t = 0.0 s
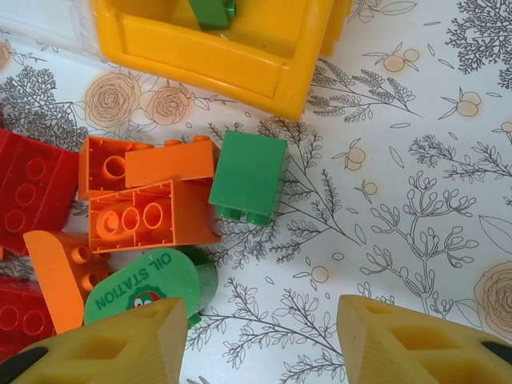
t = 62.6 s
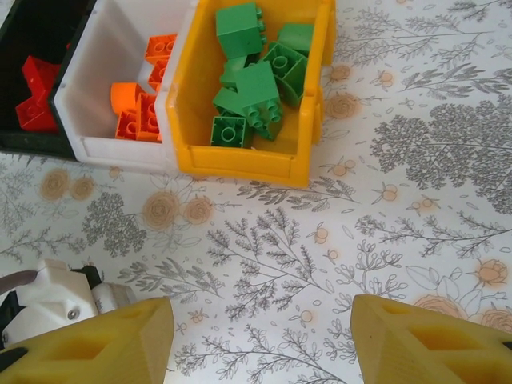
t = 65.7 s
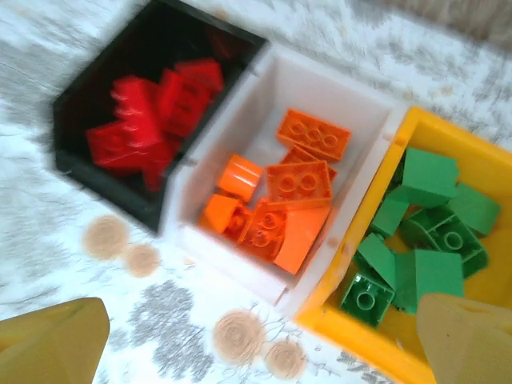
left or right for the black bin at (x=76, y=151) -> Left
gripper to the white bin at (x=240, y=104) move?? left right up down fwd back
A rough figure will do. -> Left: 1 centimetre / up: 3 centimetres / forward: 17 centimetres
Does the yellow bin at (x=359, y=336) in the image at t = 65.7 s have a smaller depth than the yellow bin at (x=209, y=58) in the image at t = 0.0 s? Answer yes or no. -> No
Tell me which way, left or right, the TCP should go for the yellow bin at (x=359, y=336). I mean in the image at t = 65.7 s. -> Right
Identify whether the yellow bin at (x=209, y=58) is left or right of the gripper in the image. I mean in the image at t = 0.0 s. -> Left
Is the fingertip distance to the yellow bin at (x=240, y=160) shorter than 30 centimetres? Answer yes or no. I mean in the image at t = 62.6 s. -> Yes
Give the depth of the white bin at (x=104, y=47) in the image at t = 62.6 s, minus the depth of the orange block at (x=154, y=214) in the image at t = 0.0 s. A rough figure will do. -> 17 centimetres
